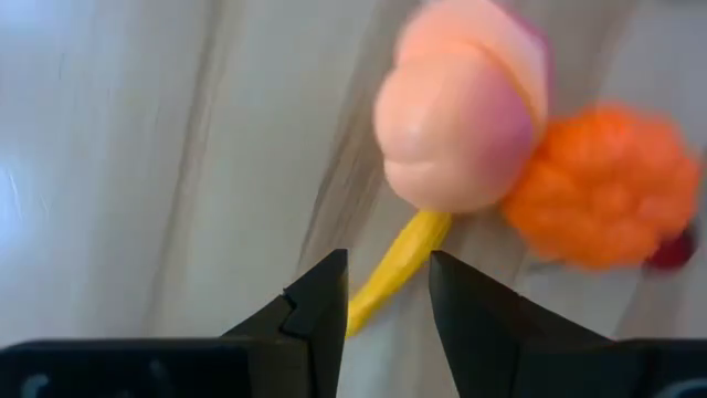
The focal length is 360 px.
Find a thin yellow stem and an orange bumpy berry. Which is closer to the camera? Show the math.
Thin yellow stem: at (393, 271), depth ≈ 13.5 cm
Orange bumpy berry: at (602, 189), depth ≈ 9.9 cm
Comparison: 9.9 < 13.5
Answer: orange bumpy berry
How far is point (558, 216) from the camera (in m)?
0.103
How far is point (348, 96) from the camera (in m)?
0.132
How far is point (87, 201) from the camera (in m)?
0.146
